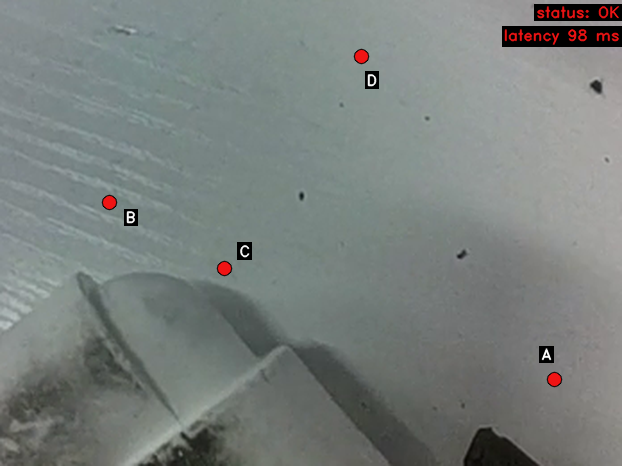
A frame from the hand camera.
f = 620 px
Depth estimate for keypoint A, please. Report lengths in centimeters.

12.1 centimeters

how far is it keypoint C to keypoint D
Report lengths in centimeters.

5.4 centimeters

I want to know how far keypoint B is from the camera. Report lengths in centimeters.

11.7 centimeters

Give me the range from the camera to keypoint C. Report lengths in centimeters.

11.7 centimeters

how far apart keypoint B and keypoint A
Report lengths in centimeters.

9.8 centimeters

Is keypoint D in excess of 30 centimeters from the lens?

No

